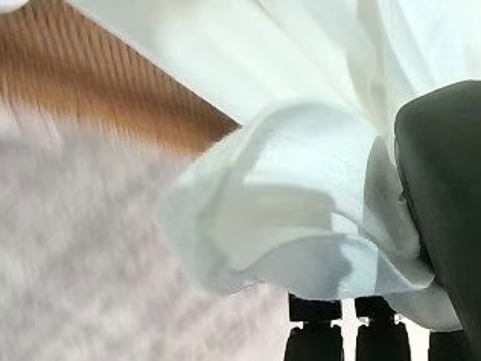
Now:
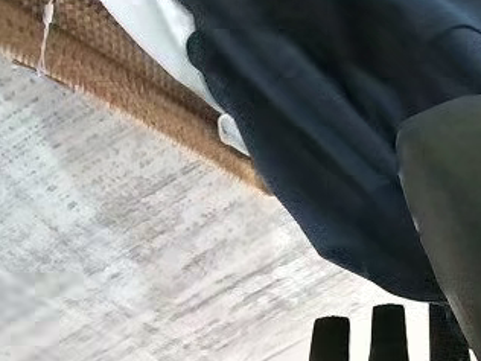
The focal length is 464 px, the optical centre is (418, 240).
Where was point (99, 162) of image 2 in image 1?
[56, 185]
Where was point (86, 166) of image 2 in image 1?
[42, 193]
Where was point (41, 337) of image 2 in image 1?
out of view
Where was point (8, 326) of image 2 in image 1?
out of view
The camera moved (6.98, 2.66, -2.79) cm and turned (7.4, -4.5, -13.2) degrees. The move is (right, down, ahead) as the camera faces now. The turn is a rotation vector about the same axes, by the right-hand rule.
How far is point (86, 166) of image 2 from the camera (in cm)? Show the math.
In image 1: (42, 193)
Lens distortion: small
Without the rotation = (42, 193) rotated by (-7.4, 4.5, 13.2) degrees = (116, 179)
Parallax in x = 116 - 86 = 30 px
Pixels from centre = 116 - 418 = -302 px
Depth = (focal length · move right - pixels from centre · move ahead) / parallax = (464 · 6.98 - (-302) · (-2.79)) / 30 = (3238.72 - 842.58) / 30 = 2396.14 / 30 = 79.9 cm
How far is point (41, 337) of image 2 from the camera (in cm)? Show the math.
In image 1: out of view, so can't triangulate
Depth by eye ≈ 97.7 cm
